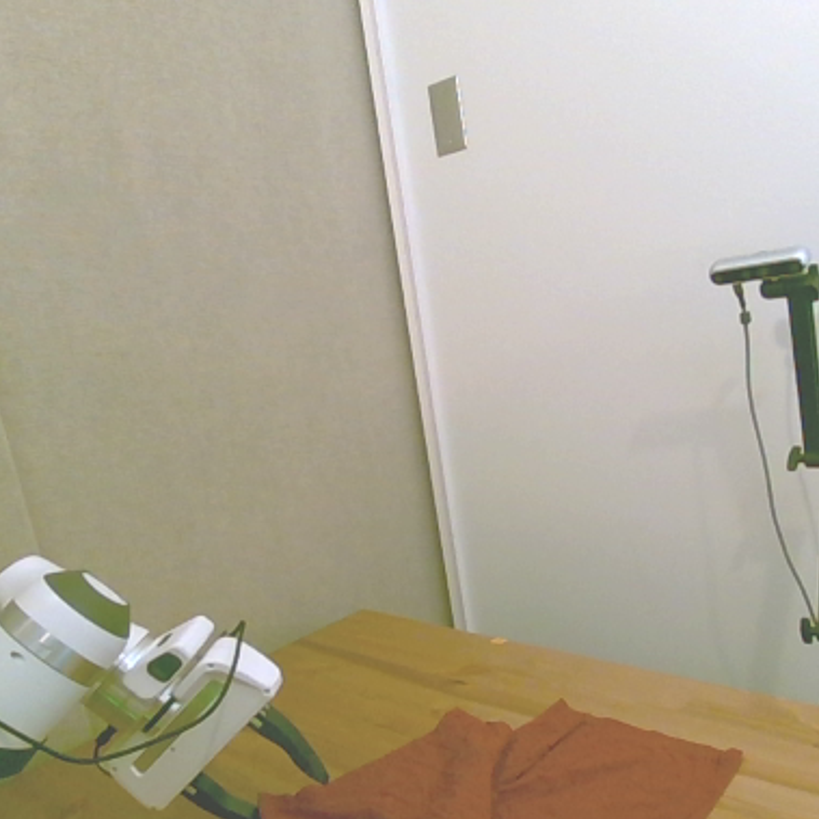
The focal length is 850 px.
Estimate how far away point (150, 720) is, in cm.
80.9
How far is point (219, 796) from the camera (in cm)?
84.1
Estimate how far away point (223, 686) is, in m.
0.790
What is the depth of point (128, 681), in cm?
77.0
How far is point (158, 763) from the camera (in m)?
0.824
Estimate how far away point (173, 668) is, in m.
0.770
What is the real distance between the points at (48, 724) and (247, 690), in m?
0.166
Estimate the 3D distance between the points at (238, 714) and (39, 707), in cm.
17.6
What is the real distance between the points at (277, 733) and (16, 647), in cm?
24.6
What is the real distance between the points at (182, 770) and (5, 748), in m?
0.189
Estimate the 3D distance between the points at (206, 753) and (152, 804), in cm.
8.8
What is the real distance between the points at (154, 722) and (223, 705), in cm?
6.5
